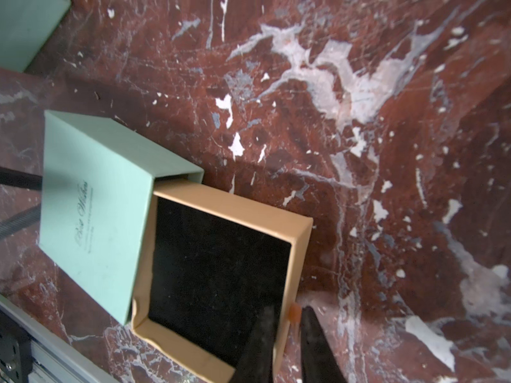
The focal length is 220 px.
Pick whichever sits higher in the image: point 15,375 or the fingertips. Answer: the fingertips
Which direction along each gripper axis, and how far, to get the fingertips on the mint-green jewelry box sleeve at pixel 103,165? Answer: 3.8 inches to the left, 1.9 inches up, 1.8 inches forward
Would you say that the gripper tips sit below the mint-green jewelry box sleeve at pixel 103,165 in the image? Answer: yes
